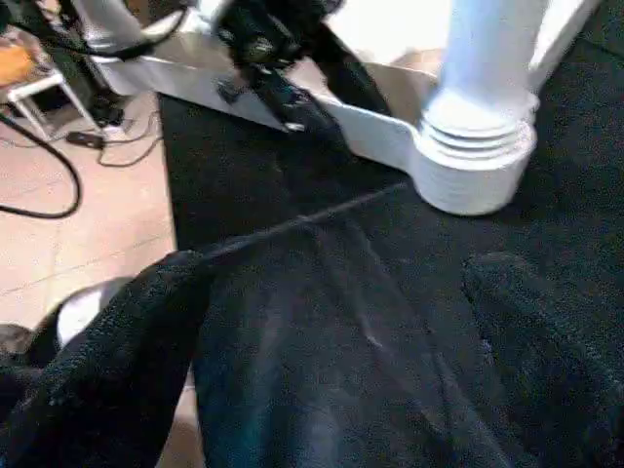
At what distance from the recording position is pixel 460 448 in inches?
6.88

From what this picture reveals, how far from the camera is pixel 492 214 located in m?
0.251

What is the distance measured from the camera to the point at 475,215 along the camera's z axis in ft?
0.832

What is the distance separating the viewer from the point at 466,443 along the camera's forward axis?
0.575 ft

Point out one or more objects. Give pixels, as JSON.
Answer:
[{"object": "socket", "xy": [477, 145]}]

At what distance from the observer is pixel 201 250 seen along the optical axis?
28.0 cm

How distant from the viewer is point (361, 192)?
0.936 ft

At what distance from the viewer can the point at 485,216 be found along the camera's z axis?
25.1 centimetres
